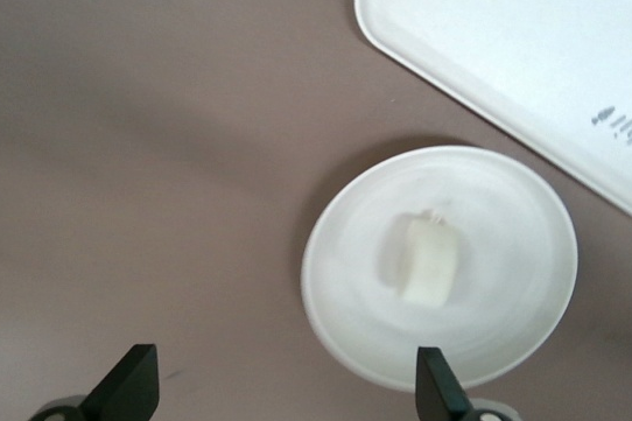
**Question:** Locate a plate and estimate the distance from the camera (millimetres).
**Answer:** <498, 304>, 361 millimetres

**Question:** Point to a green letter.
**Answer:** Can't see any green letter

